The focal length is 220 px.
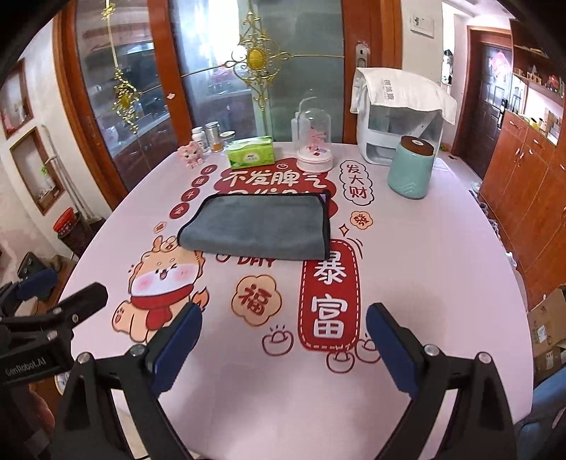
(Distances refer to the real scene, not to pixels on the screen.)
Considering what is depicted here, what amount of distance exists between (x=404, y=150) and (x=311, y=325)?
1.396 ft

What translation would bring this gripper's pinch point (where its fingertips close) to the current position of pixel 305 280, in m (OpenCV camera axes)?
(0.035, 0.025, 0.224)

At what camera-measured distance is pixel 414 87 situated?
1.250 ft

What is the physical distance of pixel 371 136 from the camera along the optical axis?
516 mm

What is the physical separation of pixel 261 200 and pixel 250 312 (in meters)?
0.266

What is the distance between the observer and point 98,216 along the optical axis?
1.207 m

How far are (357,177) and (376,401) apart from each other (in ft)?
1.704

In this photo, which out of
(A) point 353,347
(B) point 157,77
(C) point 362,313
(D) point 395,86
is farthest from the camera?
(B) point 157,77

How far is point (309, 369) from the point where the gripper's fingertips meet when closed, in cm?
18.8

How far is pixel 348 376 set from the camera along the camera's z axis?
24.3 cm

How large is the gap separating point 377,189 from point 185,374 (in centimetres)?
57.3

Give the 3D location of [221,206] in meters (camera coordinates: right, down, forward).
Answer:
(-0.145, -0.087, 0.485)

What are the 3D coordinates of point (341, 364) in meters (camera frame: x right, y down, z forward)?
(0.080, 0.167, 0.256)

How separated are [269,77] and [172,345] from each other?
31.33 inches

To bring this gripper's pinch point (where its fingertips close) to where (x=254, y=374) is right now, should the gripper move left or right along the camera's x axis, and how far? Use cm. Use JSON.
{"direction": "left", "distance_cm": 4.2}

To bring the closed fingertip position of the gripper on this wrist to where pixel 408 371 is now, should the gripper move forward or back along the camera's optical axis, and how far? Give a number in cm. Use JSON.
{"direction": "back", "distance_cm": 6.5}

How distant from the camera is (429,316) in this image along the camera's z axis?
0.923ft

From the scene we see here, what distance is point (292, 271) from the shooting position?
1.203 ft

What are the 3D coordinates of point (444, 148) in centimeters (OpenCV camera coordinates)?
(241.7, -142.5, 236.7)

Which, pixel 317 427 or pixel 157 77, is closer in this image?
pixel 317 427

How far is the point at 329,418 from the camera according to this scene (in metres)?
0.207

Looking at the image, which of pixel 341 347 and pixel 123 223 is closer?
pixel 341 347

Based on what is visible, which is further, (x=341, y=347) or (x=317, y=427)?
(x=341, y=347)

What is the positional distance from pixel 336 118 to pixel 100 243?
2.914 feet

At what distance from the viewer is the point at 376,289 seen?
0.328 metres

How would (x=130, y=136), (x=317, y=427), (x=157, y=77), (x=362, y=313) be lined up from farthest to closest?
(x=130, y=136) > (x=157, y=77) > (x=362, y=313) > (x=317, y=427)

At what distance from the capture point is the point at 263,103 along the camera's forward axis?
67.3 centimetres
